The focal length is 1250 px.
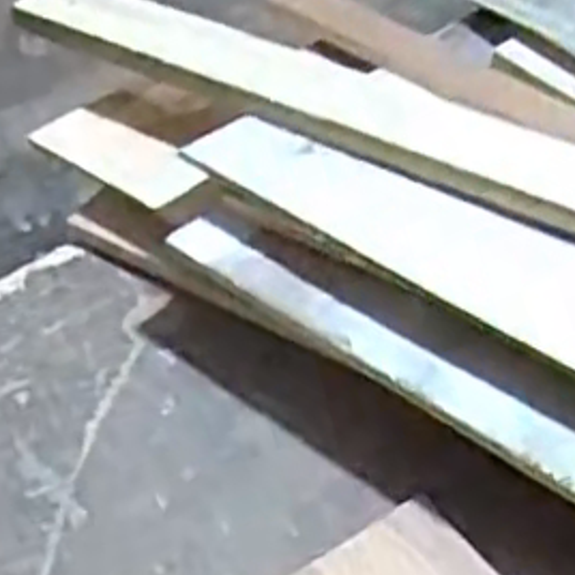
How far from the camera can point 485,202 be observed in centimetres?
74.8

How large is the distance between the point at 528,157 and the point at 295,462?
0.775 feet

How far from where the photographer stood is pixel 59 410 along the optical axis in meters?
0.749

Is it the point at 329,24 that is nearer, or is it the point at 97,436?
the point at 97,436

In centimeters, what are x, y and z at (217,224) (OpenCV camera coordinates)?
(-4.2, -3.8, 76.0)

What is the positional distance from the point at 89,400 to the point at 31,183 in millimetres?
1400

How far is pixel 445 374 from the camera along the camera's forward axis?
0.694 meters

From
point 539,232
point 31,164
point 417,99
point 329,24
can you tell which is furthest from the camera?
point 31,164

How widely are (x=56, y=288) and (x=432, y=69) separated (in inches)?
13.34

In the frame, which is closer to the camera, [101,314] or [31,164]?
[101,314]

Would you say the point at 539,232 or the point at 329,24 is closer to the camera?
the point at 539,232

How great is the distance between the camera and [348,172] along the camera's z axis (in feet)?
2.540

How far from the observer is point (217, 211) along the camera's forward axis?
76.5 centimetres

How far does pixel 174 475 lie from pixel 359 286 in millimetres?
153

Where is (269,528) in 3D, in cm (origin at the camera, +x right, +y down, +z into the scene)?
(-1.0, 13.6, 69.9)

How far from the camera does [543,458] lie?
2.130 ft

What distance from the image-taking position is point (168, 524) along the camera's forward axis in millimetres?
701

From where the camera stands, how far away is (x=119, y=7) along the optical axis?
0.855 m

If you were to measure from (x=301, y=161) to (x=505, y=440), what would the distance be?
0.739 feet

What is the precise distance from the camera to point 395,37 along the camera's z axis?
949 millimetres

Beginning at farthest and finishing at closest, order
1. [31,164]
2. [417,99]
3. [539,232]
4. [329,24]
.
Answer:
[31,164] > [329,24] > [417,99] > [539,232]

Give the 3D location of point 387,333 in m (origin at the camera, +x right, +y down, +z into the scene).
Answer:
(0.057, 0.026, 0.707)

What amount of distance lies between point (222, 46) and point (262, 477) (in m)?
0.286
